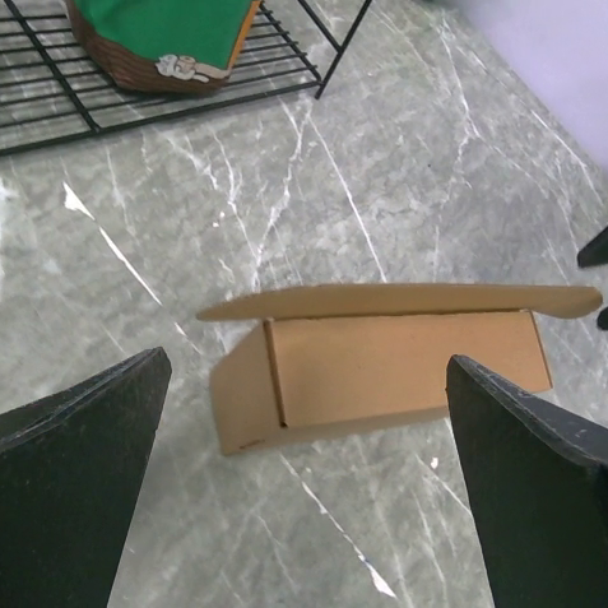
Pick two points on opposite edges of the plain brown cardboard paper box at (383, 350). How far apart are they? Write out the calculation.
True size ≈ 20.2 cm
Edge pixels: (210, 378), (536, 326)
Apparent size = sqrt((536 - 210)^2 + (378 - 326)^2) = 330 px
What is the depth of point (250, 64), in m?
0.435
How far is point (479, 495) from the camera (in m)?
0.118
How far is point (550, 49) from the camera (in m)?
0.656
